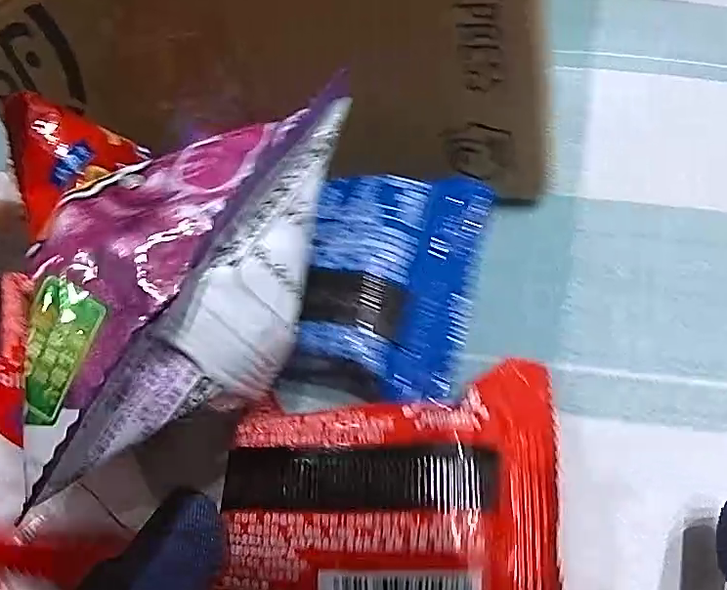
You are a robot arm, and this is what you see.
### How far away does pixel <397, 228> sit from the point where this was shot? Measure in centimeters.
14.0 centimeters.

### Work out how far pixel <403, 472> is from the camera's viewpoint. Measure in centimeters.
10.5 centimeters.

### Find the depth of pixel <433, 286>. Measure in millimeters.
137 millimeters.

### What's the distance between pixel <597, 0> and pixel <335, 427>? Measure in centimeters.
23.4 centimeters.

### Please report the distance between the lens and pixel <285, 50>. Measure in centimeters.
14.6 centimeters.

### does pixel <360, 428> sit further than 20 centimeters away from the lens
No.

